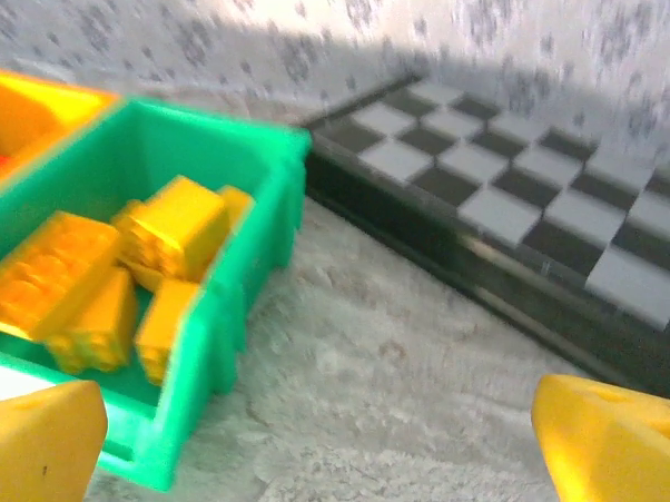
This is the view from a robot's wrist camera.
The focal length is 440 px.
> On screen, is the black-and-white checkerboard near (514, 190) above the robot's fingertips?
Yes.
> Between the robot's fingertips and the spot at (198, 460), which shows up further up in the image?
The robot's fingertips.
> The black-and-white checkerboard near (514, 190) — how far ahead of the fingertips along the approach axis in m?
0.204 meters.
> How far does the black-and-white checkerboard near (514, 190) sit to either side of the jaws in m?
0.133 meters to the right.
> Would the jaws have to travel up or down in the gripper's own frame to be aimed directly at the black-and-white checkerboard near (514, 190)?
Down.
